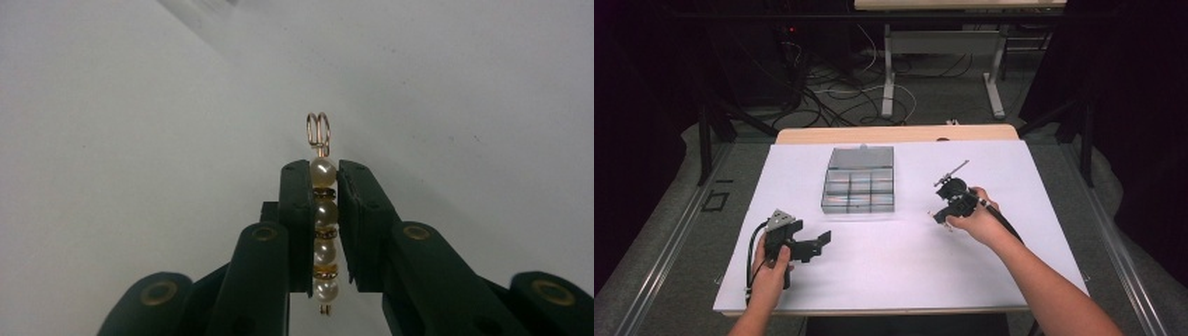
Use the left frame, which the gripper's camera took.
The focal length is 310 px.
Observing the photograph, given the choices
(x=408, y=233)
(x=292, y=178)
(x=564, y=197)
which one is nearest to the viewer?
(x=408, y=233)

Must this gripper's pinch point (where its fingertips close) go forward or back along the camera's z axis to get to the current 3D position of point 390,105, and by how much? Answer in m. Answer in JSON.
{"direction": "forward", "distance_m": 0.036}

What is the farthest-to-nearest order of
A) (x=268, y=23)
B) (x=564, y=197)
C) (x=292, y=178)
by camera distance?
(x=268, y=23) → (x=564, y=197) → (x=292, y=178)

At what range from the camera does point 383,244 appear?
7.1 cm

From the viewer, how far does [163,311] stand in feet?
0.161

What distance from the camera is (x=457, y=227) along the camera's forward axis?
0.441 feet

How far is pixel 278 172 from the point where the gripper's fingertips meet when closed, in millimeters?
44

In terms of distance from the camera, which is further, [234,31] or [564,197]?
[234,31]

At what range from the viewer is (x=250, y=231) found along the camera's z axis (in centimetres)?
7.1

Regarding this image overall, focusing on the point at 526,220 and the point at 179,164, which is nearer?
the point at 526,220

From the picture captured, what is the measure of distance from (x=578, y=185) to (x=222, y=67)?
0.177m

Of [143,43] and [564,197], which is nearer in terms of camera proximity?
[564,197]

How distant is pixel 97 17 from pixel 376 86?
0.175 m

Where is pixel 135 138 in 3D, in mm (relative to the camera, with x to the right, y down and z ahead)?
(-89, -16, 168)

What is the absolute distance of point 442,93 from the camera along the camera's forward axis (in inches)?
5.70

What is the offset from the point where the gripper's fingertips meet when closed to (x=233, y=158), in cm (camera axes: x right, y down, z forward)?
(-4.1, -1.1, 4.5)

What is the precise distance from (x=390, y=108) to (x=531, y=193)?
0.235 feet

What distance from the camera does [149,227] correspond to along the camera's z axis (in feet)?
0.520

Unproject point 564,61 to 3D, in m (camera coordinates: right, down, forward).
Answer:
(0.122, -0.049, 0.138)

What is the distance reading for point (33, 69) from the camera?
0.618 feet

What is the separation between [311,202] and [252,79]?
0.106 m

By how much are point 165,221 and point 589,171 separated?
0.197m

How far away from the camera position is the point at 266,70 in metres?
0.162

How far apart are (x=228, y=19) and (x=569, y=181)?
18.4cm

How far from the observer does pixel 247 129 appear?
15.9cm

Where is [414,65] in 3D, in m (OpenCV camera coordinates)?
(0.058, -0.050, 0.149)

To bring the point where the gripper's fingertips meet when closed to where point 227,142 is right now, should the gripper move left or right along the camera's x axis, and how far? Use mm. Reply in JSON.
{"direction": "left", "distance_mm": 45}
